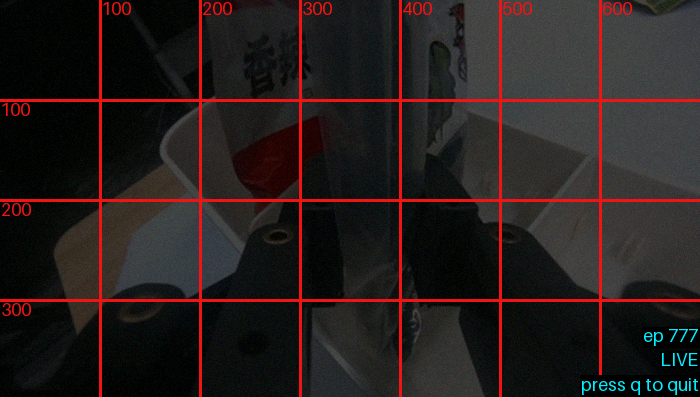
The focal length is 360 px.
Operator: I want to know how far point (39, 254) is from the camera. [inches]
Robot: 47.4 in
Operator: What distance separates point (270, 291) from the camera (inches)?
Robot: 2.4 in
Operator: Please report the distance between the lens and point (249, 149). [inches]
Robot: 6.8 in
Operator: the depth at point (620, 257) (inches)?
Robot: 6.9 in
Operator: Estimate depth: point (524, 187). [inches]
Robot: 7.8 in
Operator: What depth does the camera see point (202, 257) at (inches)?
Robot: 10.2 in
